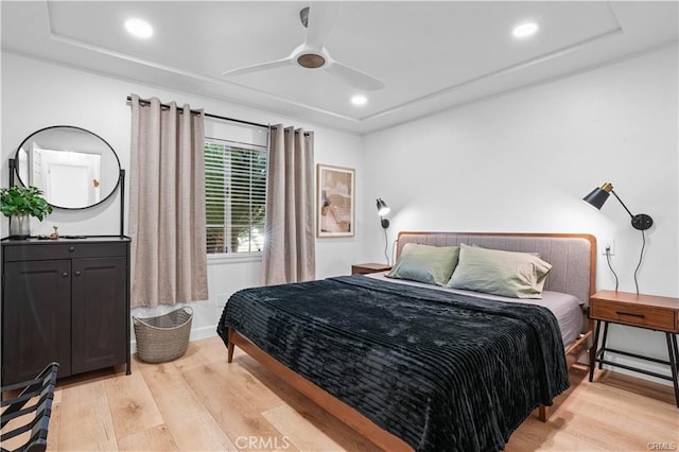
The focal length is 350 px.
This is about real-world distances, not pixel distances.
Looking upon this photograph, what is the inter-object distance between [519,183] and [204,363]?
335 cm

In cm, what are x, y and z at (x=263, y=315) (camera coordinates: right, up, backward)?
(-54, -64, -248)

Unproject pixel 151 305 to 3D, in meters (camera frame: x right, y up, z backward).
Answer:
(-1.72, -0.72, -3.20)

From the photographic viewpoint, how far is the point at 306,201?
4.31 metres

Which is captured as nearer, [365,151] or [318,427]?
[318,427]

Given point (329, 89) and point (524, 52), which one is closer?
point (524, 52)

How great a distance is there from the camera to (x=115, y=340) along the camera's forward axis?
2.70 m

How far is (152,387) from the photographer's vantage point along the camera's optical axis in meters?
2.54

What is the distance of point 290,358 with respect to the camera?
7.07 feet

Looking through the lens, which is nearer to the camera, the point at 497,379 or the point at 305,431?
the point at 497,379

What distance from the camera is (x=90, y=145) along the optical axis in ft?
9.86

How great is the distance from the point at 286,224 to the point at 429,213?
1.70 meters

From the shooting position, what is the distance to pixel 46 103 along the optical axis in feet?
9.39

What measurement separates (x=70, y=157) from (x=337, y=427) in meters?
2.98

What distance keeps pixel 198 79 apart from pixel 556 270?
3.64 meters

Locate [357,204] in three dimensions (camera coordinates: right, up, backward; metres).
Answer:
(0.25, 0.32, -5.08)

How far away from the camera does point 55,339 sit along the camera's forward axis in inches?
97.2

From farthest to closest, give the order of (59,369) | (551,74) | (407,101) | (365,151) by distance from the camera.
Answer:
(365,151)
(407,101)
(551,74)
(59,369)

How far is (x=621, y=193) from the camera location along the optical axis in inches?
110

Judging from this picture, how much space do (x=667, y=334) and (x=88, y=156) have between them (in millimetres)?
4577

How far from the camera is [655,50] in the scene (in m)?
2.65

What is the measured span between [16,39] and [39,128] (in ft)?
2.10

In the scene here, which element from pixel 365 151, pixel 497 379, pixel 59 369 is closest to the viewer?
pixel 497 379
